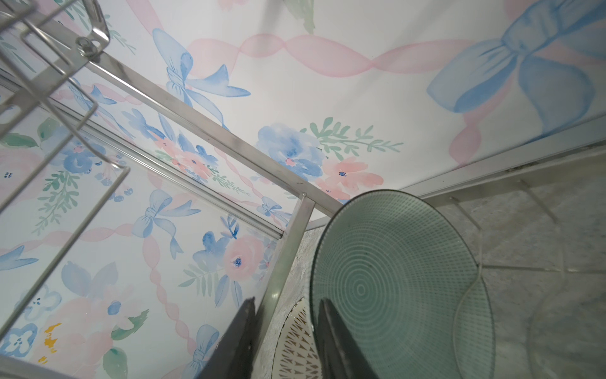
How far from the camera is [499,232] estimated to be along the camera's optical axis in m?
0.174

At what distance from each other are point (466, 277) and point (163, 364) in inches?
28.43

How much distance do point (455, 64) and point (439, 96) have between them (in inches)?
1.17

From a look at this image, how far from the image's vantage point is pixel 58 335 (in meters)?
0.495

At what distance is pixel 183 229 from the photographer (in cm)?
66.9

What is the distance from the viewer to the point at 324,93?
0.846 ft

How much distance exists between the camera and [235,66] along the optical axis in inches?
11.11

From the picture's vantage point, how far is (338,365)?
6.2 cm

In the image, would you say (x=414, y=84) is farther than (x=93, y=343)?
No

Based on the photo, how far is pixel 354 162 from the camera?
328mm

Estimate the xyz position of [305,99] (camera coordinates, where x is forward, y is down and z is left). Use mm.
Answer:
(277, -110, -24)

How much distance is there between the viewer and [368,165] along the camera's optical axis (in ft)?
1.051

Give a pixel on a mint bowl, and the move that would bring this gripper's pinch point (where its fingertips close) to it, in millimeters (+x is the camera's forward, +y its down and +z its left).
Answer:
(394, 288), offset (44, 10, -71)

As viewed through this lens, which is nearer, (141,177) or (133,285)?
(133,285)

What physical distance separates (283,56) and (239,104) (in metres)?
0.119

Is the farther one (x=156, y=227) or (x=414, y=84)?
(x=156, y=227)

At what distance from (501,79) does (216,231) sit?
0.707 metres

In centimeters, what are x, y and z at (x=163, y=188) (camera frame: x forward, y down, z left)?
(67.8, -0.3, 39.2)
